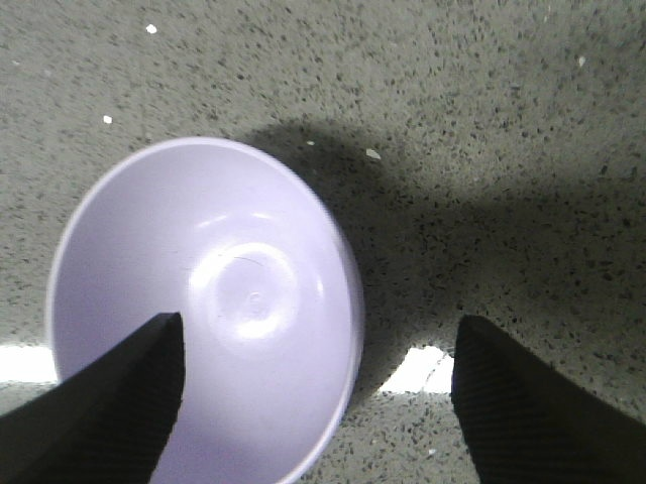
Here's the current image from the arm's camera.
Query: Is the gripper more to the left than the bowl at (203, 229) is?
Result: No
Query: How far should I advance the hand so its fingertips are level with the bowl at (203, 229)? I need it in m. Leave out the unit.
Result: 0.100
